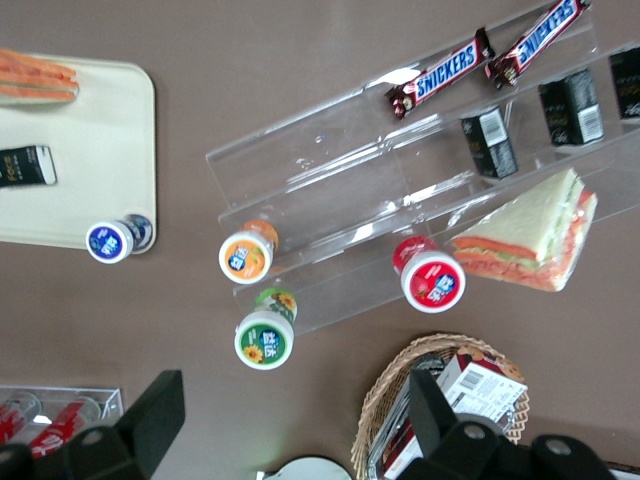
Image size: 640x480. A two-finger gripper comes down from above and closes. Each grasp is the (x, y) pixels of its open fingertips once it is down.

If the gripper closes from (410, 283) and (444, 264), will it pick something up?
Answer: No

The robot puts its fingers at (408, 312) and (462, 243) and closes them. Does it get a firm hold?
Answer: Yes

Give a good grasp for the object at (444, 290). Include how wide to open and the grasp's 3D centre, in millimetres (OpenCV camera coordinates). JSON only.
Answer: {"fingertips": [[394, 295], [461, 251]], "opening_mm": 77, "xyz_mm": [100, 33, 375]}

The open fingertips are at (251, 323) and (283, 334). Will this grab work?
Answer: No

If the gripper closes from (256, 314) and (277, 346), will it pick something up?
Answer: No

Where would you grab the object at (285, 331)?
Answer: [[231, 316], [303, 341]]

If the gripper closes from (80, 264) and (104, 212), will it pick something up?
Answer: No

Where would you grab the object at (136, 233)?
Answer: [[105, 212], [132, 261]]

